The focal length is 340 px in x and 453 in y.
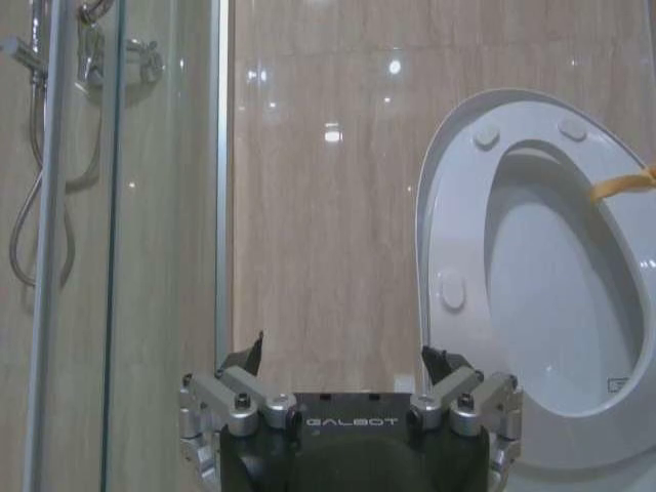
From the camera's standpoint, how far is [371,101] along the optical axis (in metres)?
0.869

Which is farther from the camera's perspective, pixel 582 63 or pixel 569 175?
pixel 582 63

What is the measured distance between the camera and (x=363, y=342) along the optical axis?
0.774 m

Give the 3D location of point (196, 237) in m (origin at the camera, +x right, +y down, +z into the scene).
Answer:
(-0.284, -0.022, 0.712)

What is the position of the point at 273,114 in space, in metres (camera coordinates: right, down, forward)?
(-0.148, -0.274, 0.886)

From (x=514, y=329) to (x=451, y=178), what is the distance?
199mm

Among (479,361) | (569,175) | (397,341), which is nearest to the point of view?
(479,361)

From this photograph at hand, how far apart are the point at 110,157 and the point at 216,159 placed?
370mm

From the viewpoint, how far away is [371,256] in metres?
0.805

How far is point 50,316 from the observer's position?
36.1 centimetres

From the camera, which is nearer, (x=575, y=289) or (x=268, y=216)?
(x=575, y=289)

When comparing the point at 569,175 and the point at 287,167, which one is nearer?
the point at 569,175

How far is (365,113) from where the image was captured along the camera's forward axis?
86.5 centimetres

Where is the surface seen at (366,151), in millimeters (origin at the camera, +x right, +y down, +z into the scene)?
(97, -192, 848)

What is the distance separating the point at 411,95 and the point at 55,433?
0.849 m

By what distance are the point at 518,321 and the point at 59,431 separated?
24.00 inches

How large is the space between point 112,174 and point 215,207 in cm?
34.7

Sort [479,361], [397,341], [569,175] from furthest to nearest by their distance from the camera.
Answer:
[397,341]
[569,175]
[479,361]

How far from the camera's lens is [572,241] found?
1.726ft

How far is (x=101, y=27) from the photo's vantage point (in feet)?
1.492

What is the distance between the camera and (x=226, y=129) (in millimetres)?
823

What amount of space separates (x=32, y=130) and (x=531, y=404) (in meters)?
1.176

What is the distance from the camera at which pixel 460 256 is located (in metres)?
0.474
